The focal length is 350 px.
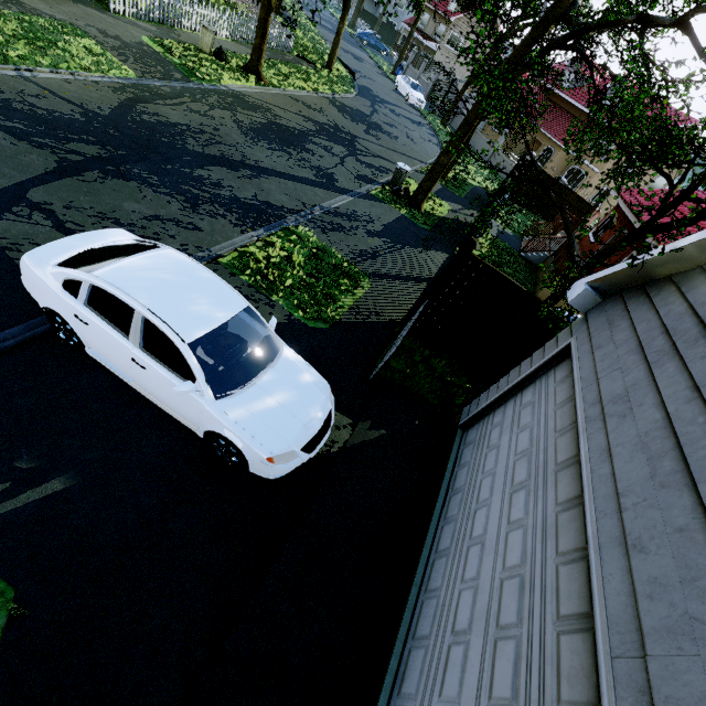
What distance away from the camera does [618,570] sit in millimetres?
2295

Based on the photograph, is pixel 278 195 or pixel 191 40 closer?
pixel 278 195

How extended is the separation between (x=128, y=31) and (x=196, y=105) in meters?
4.55

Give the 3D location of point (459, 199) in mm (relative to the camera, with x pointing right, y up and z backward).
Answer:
(5555, 8031, -18422)

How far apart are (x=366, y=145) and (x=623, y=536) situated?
19.0m

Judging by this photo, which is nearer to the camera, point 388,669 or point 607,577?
point 607,577

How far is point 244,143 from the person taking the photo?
37.7ft

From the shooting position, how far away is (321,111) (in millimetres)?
17578

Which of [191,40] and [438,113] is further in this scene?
[438,113]

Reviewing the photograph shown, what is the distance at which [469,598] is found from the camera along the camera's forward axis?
3.51 meters

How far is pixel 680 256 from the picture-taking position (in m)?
3.68

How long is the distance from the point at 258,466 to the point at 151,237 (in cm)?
534

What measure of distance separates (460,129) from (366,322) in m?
9.06

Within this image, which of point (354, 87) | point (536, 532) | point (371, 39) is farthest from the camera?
point (371, 39)

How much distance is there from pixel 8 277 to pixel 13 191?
7.18ft

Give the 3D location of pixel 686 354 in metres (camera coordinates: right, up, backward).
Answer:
(2.83, -0.01, -3.00)

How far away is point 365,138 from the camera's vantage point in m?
18.1

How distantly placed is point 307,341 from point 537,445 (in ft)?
14.3

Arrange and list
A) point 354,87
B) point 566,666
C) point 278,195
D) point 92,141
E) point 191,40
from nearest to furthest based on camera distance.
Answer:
point 566,666 < point 92,141 < point 278,195 < point 191,40 < point 354,87

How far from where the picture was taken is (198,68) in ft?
44.3

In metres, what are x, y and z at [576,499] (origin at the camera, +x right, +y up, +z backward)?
(2.00, -1.31, -3.17)

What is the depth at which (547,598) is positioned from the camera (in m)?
2.76

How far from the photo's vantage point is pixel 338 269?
9.16 m
